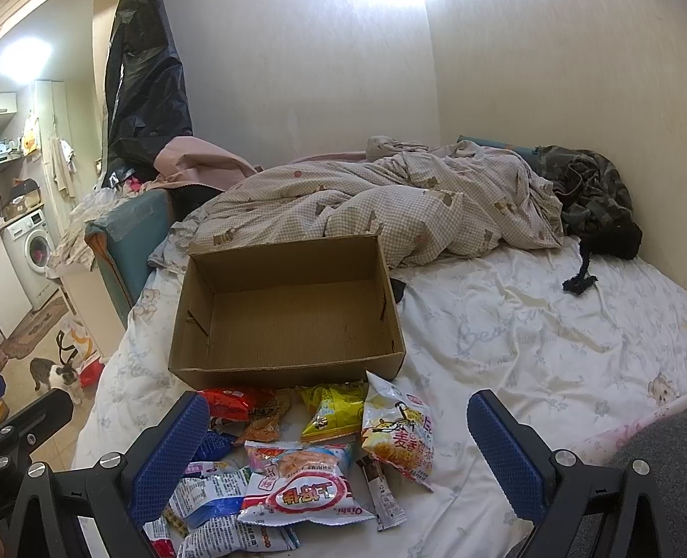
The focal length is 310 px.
The distance from the camera to the point at (543, 269) is 24.1 inches.
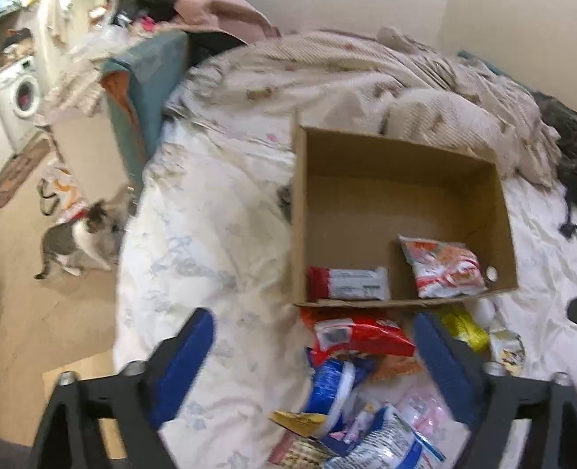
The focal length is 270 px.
The distance from the camera to the point at (226, 81) is 24.5 inches.
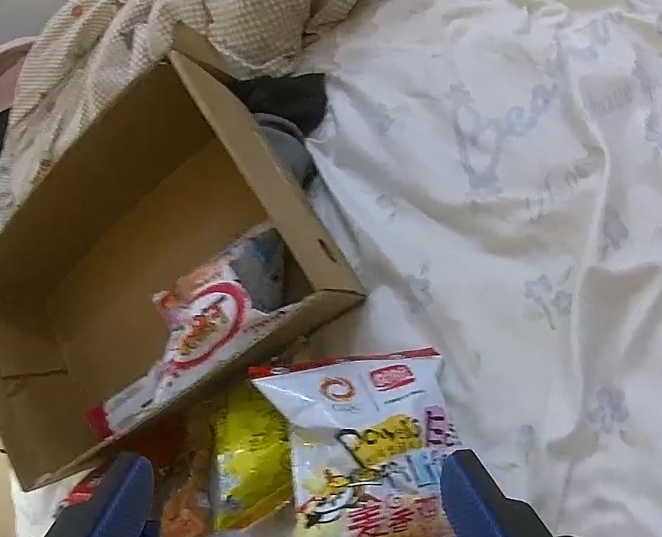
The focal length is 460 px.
The distance from the camera to the point at (141, 389) is 13.2 inches.
